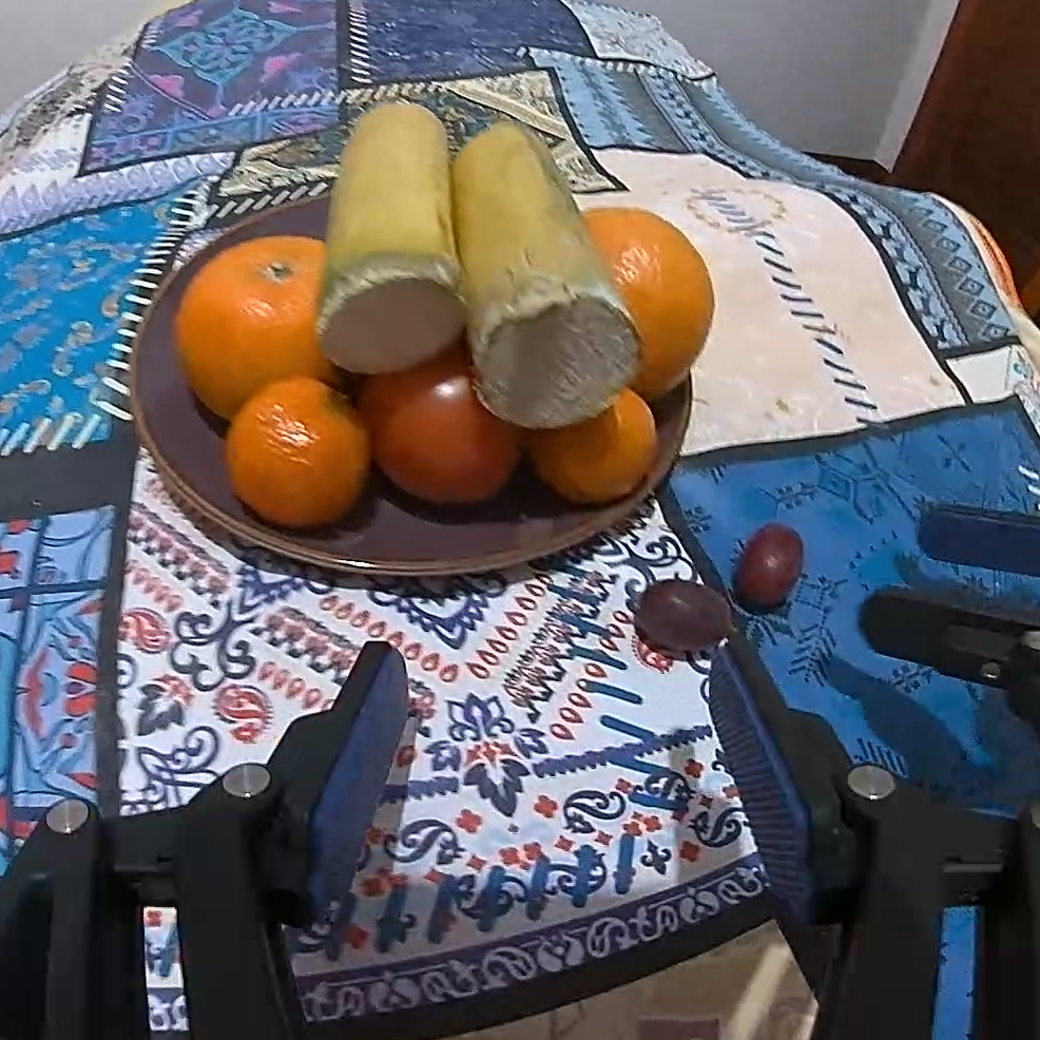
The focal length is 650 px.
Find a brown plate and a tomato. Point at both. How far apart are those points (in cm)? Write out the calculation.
Brown plate: pixel (392, 549), depth ≈ 16.0 cm
Tomato: pixel (440, 432), depth ≈ 15.8 cm
Gap across the image ≈ 3.2 cm
Depth gap = 16.0 - 15.8 = 0.2 cm
Total distance = √(gap across the image² + depth gap²) = √(3.2² + 0.2²) = 3.2 cm
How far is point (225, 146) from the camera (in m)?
0.36
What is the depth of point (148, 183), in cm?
33.4
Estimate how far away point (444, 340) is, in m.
0.15
